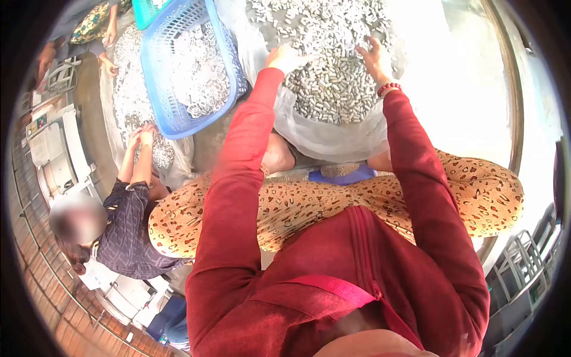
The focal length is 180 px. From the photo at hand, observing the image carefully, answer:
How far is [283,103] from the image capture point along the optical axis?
1.530 feet

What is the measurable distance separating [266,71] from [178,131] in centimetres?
38.5

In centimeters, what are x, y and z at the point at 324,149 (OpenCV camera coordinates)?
(9.2, -8.4, 46.5)

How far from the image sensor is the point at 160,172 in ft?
2.625

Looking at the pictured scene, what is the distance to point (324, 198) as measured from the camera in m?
0.400

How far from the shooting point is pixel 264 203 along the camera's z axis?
0.379 metres

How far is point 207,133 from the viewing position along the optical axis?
66.8 cm

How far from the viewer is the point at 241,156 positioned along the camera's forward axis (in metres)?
0.285

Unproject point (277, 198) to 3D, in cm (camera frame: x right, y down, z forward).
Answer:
(-2.7, 3.6, 39.5)

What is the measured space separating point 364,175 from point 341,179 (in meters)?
0.069

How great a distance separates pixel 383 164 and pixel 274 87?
321mm

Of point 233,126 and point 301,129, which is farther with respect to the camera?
point 301,129

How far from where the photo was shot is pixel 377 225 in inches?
8.42

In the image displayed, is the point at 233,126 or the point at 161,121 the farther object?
the point at 161,121

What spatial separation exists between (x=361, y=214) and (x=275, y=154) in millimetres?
306

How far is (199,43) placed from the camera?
0.435 metres

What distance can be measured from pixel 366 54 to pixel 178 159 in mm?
743

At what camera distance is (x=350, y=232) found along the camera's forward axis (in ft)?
0.732

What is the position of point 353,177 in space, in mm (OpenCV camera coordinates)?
(182, -12, 499)

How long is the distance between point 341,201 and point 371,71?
0.295m
